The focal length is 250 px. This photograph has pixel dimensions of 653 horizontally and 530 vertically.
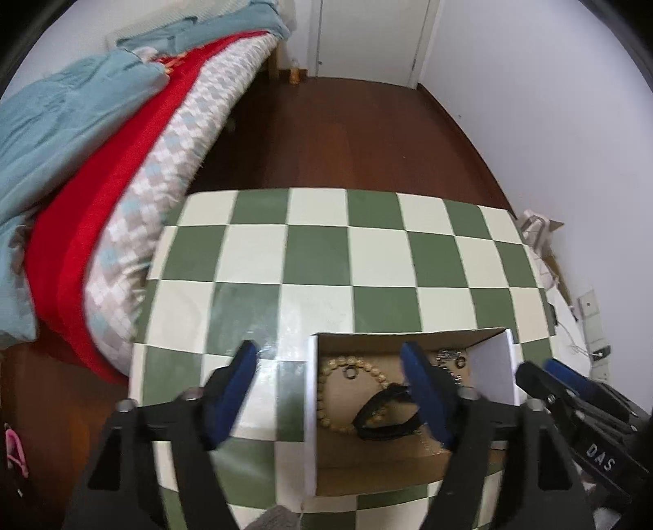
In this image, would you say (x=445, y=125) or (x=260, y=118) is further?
(x=445, y=125)

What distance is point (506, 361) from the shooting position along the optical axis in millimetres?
174

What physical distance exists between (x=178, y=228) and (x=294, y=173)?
0.770 m

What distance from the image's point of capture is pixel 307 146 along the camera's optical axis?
106.2 centimetres

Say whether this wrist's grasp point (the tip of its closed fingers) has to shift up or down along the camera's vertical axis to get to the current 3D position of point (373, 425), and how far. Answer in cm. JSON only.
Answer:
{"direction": "down", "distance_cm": 10.2}

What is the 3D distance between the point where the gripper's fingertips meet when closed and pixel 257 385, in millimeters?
124

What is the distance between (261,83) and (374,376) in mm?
2075

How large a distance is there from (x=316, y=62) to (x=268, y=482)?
7.418 feet

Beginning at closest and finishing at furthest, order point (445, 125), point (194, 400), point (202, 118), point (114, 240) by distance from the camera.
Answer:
point (194, 400), point (114, 240), point (202, 118), point (445, 125)

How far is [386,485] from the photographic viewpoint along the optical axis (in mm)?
129

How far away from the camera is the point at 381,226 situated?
306mm

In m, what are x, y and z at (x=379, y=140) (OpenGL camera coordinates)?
(0.262, 0.706, -1.141)

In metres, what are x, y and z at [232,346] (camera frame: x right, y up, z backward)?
(-0.094, -0.068, -0.226)

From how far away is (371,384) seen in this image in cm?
21.9

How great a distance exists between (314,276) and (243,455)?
0.198 m

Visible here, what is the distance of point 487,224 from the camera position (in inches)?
13.08

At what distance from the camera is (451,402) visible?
72 millimetres

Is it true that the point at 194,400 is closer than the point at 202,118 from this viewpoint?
Yes

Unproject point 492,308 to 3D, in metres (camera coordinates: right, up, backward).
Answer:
(0.208, -0.040, -0.267)

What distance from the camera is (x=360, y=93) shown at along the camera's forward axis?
4.736 ft

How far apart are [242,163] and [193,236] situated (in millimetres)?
855

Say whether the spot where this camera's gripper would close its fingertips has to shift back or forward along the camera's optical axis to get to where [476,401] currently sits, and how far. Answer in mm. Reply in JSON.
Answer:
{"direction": "back", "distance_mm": 62}

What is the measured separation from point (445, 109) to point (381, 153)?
0.841 metres

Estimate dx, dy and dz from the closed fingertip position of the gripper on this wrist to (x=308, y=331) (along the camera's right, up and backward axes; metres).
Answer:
(-0.019, -0.019, -0.110)

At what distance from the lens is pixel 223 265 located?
0.866 feet

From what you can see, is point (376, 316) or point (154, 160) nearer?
point (376, 316)

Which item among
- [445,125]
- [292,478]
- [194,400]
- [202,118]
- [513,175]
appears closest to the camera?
[194,400]
